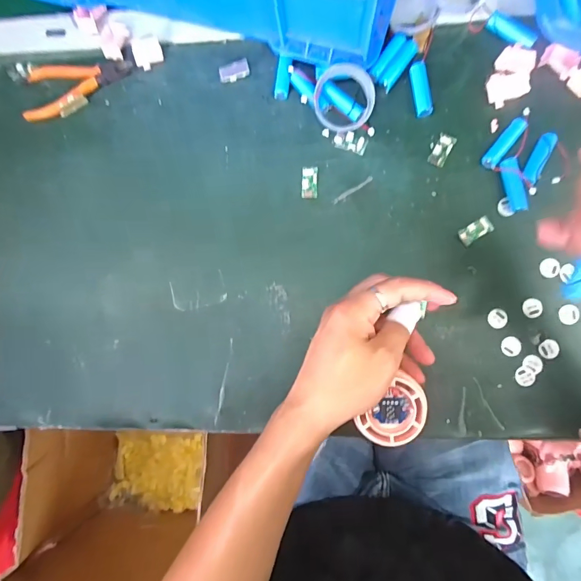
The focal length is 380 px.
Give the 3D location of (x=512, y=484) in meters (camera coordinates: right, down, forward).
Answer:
(0.255, 0.223, 0.441)

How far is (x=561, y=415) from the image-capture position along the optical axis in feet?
1.095

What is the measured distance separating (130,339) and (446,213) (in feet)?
1.081

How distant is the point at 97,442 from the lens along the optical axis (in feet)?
2.878

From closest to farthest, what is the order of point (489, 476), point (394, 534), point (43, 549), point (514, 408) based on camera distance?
point (514, 408) → point (394, 534) → point (489, 476) → point (43, 549)

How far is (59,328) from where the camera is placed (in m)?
0.389

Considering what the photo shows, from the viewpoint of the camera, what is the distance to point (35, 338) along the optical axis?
38.7cm

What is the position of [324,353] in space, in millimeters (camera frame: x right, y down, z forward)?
(25, 46, 283)

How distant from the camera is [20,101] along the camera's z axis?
40.3cm

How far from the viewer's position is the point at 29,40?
1.346 feet

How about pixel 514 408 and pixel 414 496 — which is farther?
pixel 414 496

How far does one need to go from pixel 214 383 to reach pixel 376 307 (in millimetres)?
175

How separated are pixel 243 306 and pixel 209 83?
0.235 meters

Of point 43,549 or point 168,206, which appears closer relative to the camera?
point 168,206

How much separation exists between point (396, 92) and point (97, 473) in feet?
3.142

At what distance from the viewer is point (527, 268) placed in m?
0.351

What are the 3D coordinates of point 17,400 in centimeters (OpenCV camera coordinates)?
(-27.3, 11.0, 38.3)

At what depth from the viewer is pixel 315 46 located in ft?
1.213

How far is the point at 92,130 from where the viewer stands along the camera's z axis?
400mm

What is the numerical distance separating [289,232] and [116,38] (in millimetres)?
274

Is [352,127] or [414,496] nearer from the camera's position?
[352,127]

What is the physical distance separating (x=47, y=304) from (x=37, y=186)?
0.393 ft

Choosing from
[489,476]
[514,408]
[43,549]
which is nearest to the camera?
[514,408]
